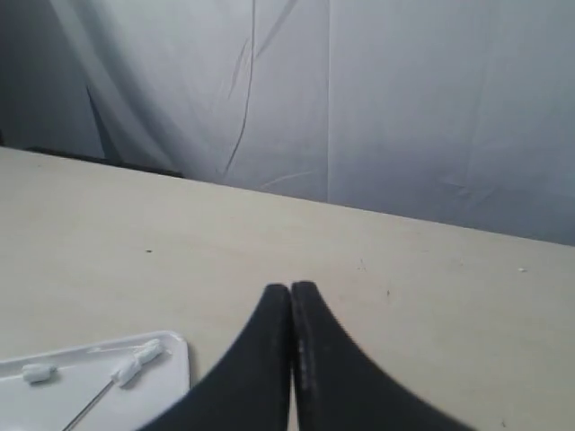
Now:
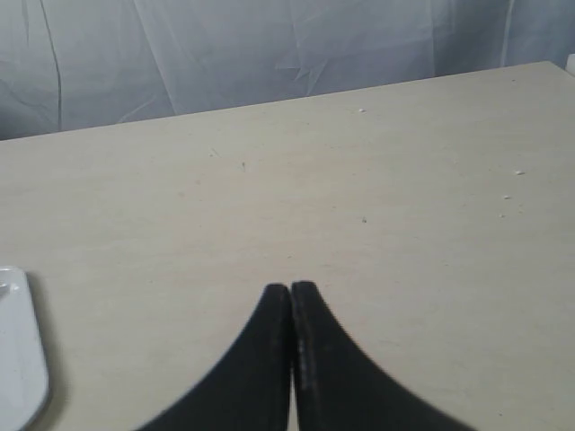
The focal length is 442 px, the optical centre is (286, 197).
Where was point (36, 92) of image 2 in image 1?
[220, 136]
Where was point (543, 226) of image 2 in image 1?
out of view
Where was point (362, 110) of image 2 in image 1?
[522, 269]
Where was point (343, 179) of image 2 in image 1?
[488, 355]
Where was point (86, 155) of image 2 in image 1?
[249, 222]
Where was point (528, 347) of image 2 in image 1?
out of view
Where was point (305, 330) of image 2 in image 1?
on the gripper
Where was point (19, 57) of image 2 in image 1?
[217, 106]
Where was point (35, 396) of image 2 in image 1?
out of view
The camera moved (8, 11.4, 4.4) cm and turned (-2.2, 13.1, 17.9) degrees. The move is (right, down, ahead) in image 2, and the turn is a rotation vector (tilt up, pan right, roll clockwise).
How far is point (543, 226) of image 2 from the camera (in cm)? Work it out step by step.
In image 1: out of view, so can't triangulate
Depth ≈ 38.1 cm
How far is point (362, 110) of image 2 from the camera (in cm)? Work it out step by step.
In image 1: (522, 269)
Lens distortion: small
With the camera's turn undone = (522, 269) rotated by (2.2, -13.1, -17.9) degrees = (412, 192)
Disparity in y = 192 - 110 = 82 px
Pixels from centre = 192 - 197 = -5 px
Depth = (focal length · move down - pixels from centre · move ahead) / disparity = (442 · 11.4 - (-5) · 4.4) / 82 = (5038.8 - (-22)) / 82 = 5060.8 / 82 = 61.7 cm
